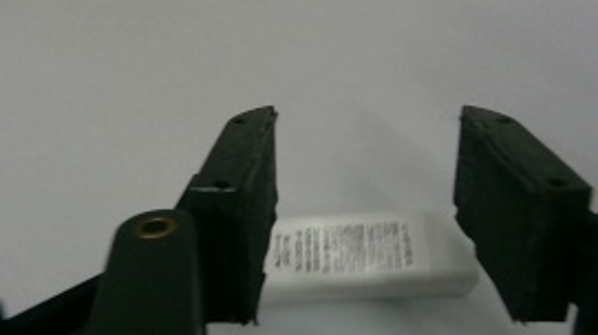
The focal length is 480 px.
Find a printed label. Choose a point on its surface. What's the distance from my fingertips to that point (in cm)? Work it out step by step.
Where the fingertips would meet: at (363, 140), depth ≈ 11.2 cm
Printed label: at (360, 254), depth ≈ 12.2 cm
Ahead = object depth − fingertip depth = 12.2 − 11.2 = 1.0 cm
Right of the fingertips ≈ 0.0 cm
Down from the fingertips ≈ 3.0 cm
Straight-line distance = √(ahead² + right² + down²) = √(1.0² + 0.0² + 3.0²) = 3.2 cm
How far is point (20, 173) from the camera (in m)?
0.170
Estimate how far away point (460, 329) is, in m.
0.128
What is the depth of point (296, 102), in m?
0.172
